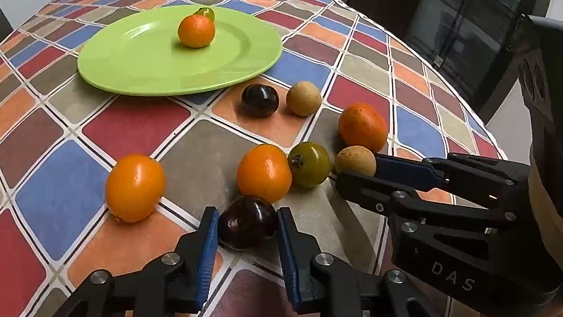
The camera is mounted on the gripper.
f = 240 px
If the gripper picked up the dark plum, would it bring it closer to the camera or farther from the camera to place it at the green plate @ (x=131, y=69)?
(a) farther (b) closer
a
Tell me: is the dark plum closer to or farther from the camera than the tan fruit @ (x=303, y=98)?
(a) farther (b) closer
b
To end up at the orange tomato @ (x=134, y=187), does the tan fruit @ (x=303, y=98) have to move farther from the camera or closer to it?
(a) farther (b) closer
b
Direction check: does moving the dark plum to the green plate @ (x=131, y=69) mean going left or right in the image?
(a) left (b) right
a
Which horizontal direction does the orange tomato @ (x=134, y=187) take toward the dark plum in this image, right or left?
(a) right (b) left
a
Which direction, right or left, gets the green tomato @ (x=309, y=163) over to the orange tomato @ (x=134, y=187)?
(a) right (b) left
b
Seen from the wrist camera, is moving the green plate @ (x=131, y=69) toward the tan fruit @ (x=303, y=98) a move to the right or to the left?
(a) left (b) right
b
